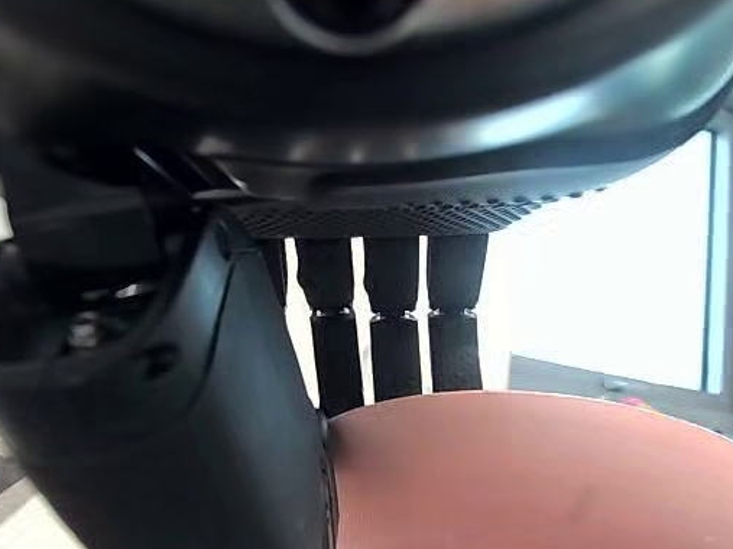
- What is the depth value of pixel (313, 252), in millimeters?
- 121 millimeters
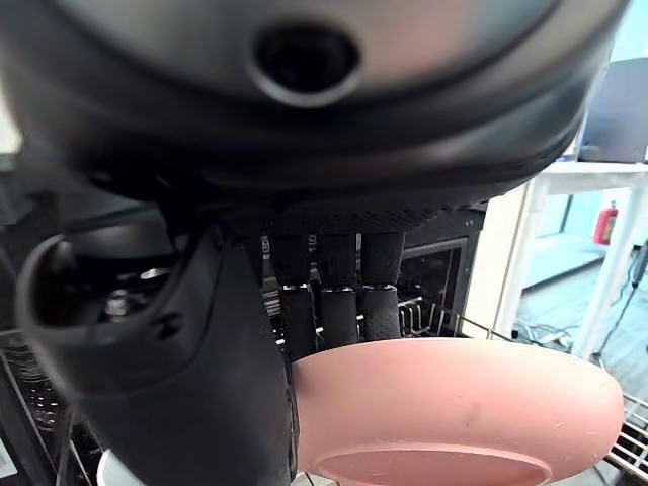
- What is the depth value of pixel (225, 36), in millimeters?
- 39 millimeters
